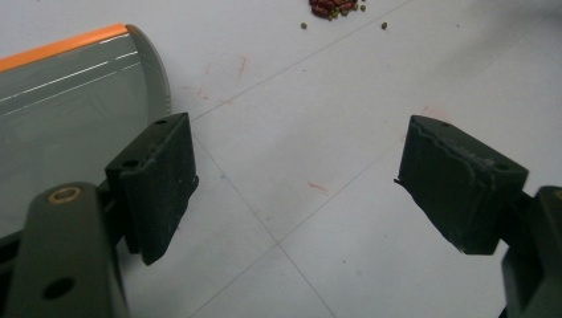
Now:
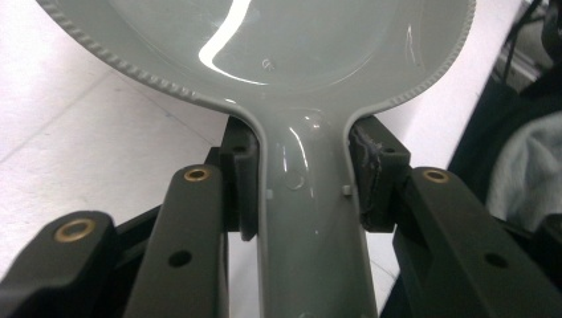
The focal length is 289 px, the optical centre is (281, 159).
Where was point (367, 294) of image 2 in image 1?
out of view
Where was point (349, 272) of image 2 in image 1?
out of view
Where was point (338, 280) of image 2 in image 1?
out of view
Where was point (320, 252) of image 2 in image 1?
out of view
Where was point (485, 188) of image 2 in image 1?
out of view
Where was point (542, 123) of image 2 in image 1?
out of view
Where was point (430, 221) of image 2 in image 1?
on the gripper
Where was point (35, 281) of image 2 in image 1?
on the gripper
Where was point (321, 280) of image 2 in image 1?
out of view
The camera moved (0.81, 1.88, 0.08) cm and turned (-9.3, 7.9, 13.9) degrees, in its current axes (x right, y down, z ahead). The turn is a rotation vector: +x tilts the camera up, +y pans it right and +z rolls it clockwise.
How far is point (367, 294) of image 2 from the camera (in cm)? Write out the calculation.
Same point in image 1: out of view, so can't triangulate
Depth by eye ≈ 7.5 cm
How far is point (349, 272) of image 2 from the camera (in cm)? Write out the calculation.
Same point in image 1: out of view, so can't triangulate
Depth by eye ≈ 7.7 cm
